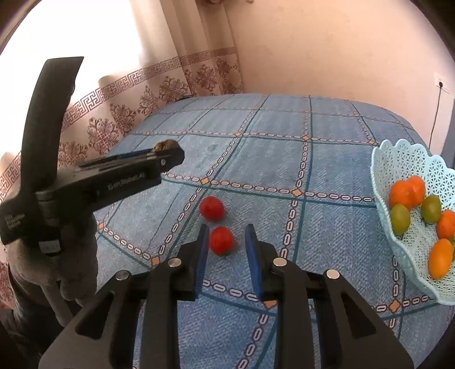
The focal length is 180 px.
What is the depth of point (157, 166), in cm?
11.0
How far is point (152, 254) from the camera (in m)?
0.177
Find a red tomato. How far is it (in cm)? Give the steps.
Location: (221, 238)
Edge pixels: (212, 230), (230, 251)
Size in pixels = sqrt((230 - 212)^2 + (251 - 230)^2) = 28 px
Real size: about 2.6 cm
Distance from the camera = focal length * real size / size in pixels = 180 * 2.6 / 28 = 16.7 cm
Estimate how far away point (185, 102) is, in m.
0.552
